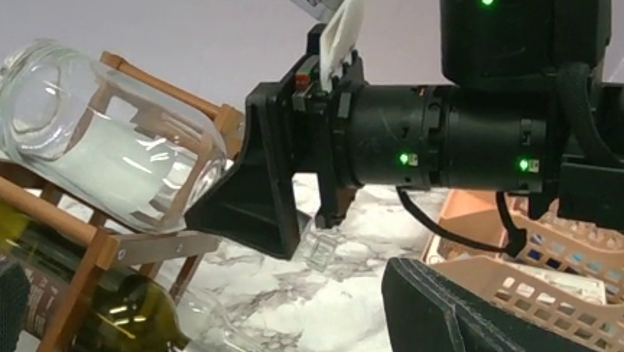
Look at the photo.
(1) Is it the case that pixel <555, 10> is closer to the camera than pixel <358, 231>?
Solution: yes
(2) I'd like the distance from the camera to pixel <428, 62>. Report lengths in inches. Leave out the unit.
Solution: 35.0
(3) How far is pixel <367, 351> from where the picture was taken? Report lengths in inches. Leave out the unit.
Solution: 24.8
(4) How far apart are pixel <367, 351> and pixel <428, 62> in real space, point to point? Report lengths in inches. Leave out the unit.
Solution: 17.0
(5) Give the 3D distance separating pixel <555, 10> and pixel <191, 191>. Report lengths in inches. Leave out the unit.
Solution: 9.5
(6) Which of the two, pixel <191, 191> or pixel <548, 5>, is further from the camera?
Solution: pixel <191, 191>
